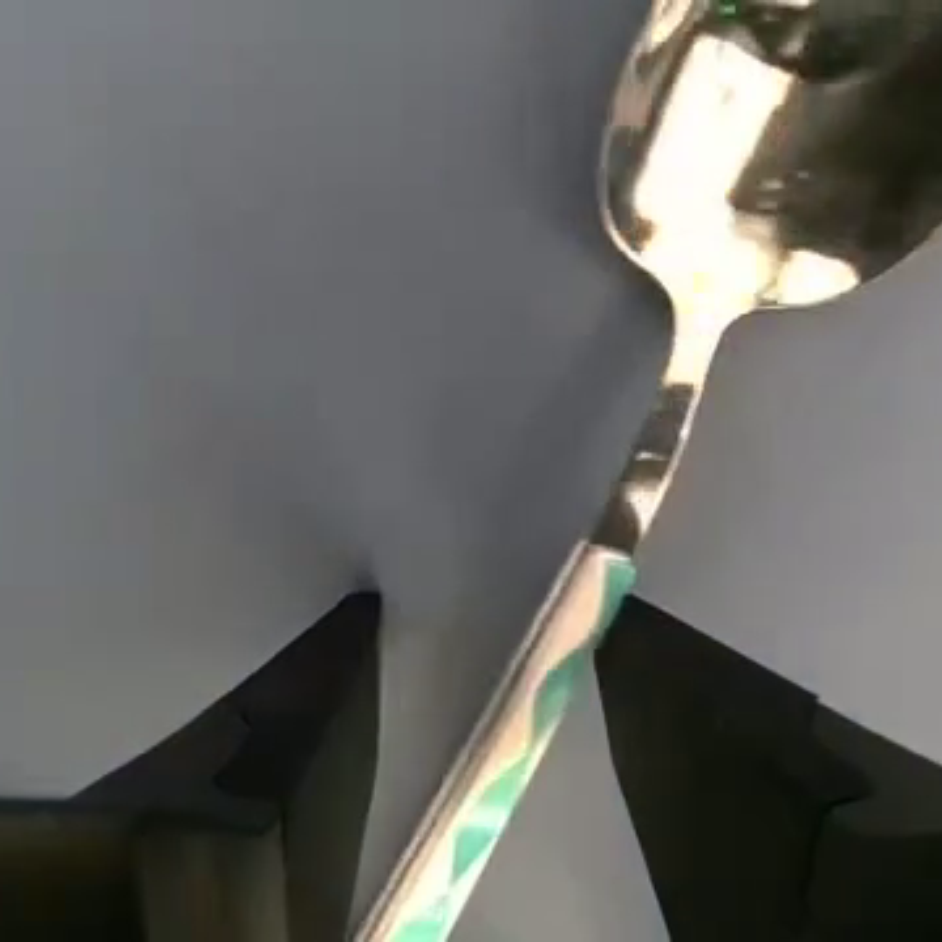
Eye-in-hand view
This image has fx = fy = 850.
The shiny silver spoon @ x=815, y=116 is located 7 cm from the end effector's fingertips.
